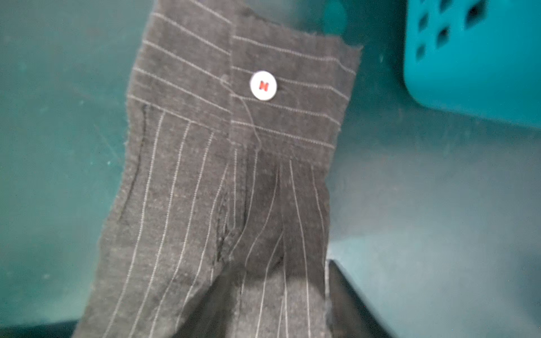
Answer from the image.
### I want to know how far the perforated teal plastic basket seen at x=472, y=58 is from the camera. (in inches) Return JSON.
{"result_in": 2.5}

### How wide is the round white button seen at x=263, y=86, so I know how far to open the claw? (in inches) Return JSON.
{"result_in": 0.5}

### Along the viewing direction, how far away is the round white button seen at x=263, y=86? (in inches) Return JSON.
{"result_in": 3.7}

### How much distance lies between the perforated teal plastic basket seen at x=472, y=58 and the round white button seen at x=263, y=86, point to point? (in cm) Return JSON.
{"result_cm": 7.7}

